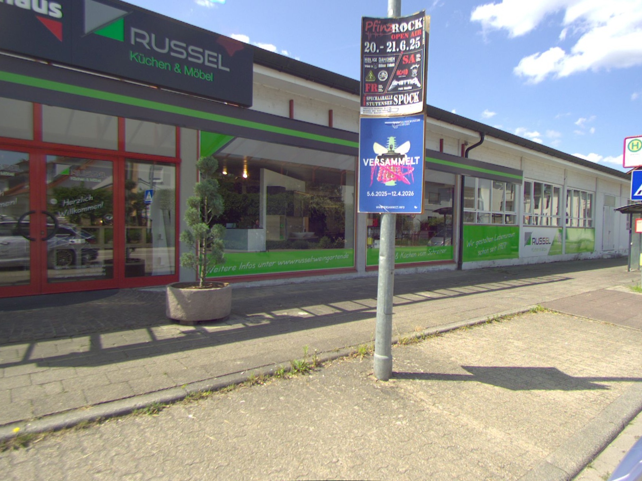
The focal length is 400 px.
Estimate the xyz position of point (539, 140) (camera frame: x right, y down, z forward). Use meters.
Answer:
(8.21, -3.64, 14.64)

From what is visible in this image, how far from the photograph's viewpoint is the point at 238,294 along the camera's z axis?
741 centimetres

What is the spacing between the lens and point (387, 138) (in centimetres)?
368

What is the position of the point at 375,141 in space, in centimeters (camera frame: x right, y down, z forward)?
(51, -90, 373)

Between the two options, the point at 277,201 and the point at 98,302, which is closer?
the point at 98,302

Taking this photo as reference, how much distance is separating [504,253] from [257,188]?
10268 millimetres

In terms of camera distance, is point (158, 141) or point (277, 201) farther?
point (277, 201)

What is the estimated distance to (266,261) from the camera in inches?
342

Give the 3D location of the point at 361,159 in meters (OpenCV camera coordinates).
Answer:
(0.39, -0.74, 3.76)

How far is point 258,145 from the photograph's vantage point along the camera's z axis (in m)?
8.44

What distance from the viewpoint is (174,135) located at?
7366 mm

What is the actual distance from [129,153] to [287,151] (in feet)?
10.7

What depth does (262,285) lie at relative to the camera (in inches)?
333

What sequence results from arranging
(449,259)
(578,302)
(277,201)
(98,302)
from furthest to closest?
1. (449,259)
2. (277,201)
3. (578,302)
4. (98,302)

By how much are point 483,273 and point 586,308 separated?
463 cm

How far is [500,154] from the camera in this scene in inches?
573

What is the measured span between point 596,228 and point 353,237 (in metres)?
17.7

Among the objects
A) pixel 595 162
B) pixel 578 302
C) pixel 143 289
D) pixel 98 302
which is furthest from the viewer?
pixel 595 162

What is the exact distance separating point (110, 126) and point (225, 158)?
2966 millimetres

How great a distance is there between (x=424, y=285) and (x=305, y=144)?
4.34 metres

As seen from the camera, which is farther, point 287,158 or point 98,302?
point 287,158

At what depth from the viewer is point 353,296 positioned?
7.33 m

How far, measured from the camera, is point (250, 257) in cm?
845
